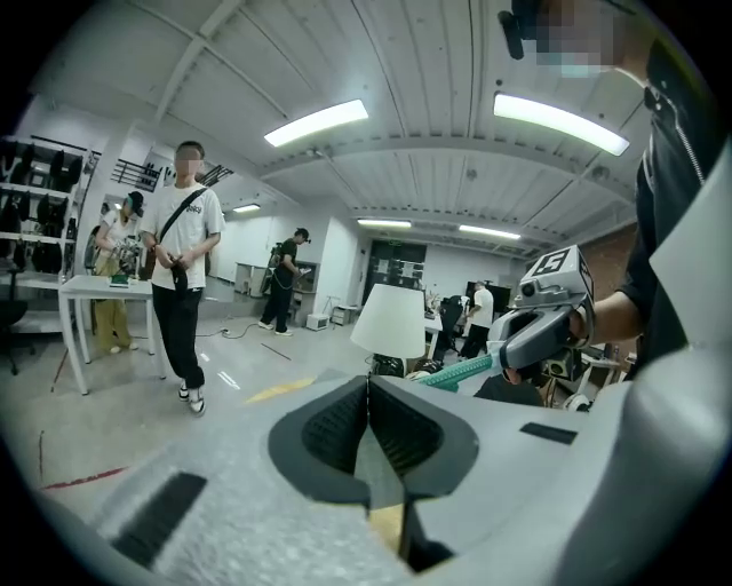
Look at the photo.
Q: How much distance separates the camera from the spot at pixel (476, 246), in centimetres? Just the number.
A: 425.2
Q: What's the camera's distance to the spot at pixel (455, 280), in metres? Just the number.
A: 4.543
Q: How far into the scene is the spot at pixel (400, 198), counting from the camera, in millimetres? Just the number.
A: 3264
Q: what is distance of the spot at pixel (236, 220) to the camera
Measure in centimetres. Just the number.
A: 459.3
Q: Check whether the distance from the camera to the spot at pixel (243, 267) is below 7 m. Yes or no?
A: yes
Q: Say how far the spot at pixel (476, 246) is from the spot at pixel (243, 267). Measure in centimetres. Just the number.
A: 623.7
